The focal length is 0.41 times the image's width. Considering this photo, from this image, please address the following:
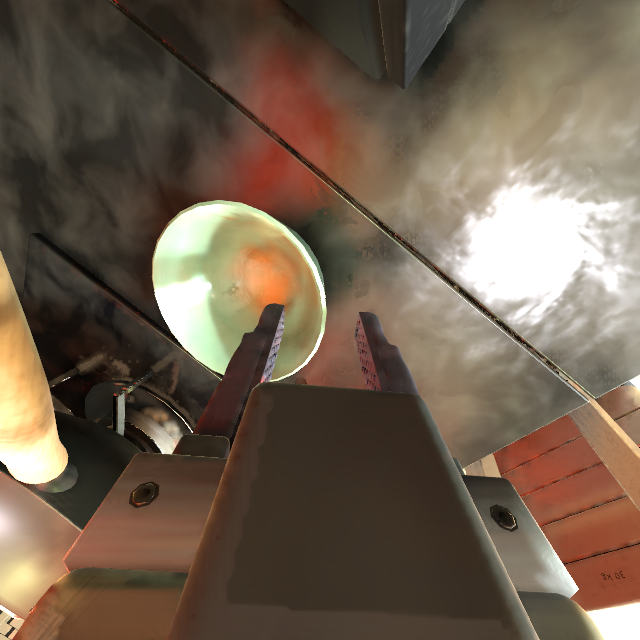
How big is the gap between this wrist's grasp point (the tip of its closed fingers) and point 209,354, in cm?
9.4

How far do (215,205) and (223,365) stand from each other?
110mm

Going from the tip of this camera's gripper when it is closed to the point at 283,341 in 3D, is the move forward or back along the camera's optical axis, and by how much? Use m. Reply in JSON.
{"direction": "forward", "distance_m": 0.053}

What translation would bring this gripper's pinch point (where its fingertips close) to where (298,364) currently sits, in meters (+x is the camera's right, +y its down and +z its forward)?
(-0.014, 0.029, 0.015)

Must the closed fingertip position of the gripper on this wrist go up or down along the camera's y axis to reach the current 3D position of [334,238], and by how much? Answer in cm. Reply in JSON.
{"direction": "up", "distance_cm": 5.9}

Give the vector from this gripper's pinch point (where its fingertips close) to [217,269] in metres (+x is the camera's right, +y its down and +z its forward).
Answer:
(-0.080, -0.040, 0.050)

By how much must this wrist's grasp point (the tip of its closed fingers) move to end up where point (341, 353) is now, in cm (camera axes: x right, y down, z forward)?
(1.8, 2.8, 7.1)

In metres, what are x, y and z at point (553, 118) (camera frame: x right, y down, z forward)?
(0.123, -0.106, 0.149)

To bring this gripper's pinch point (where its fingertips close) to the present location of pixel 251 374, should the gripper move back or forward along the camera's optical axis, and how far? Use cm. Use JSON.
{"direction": "back", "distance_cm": 6.7}

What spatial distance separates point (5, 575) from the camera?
31.0 cm

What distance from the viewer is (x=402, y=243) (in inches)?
7.76

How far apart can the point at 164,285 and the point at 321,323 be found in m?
0.11

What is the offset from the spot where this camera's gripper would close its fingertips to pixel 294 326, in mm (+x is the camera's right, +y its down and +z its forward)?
(-20, 5, 51)

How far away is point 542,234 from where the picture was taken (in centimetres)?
17.0

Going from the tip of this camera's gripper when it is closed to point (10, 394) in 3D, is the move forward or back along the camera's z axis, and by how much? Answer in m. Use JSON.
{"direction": "back", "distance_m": 0.099}

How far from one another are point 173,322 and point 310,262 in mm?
114

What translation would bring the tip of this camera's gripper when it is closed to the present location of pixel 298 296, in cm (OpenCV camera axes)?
(-1.7, -1.9, 5.4)

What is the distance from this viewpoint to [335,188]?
191 mm

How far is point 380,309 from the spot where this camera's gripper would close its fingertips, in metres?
0.07

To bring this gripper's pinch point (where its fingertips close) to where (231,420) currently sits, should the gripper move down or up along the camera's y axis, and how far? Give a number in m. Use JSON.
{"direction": "down", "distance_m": 0.029}
